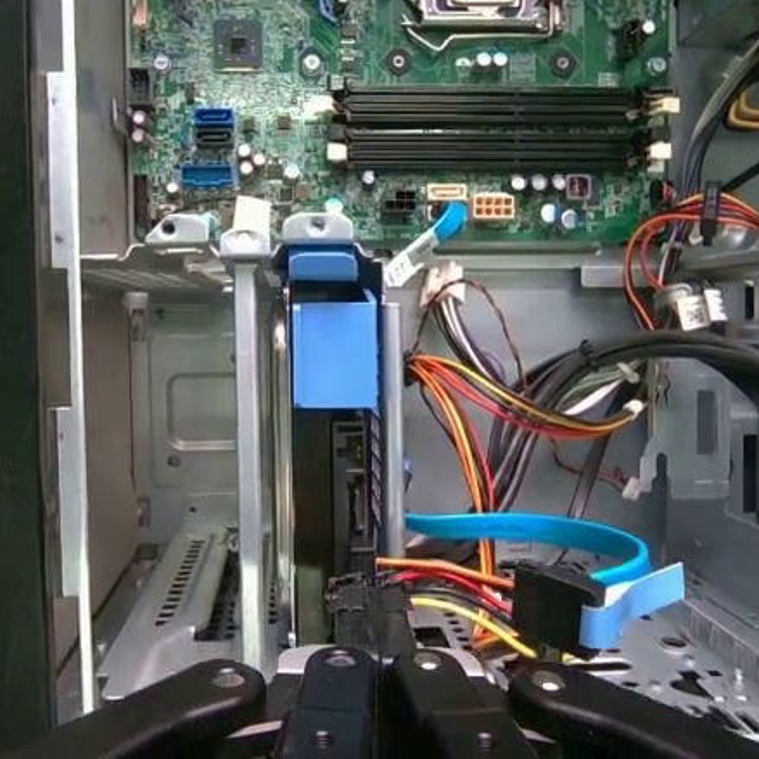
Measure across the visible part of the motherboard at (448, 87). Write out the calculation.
Physical size ≈ 24.4 cm
Edges: (130, 87), (666, 87)
Apparent size = 666 − 130 = 536 px
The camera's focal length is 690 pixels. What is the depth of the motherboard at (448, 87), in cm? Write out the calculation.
Depth = focal length × physical size ÷ apparent size = 690 × 24.4 ÷ 536 = 31.4 cm
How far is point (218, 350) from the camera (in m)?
0.325
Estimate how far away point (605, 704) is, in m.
0.103
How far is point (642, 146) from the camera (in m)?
0.301
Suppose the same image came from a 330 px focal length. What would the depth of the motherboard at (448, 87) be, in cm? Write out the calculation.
Depth = focal length × physical size ÷ apparent size = 330 × 24.4 ÷ 536 = 15.0 cm
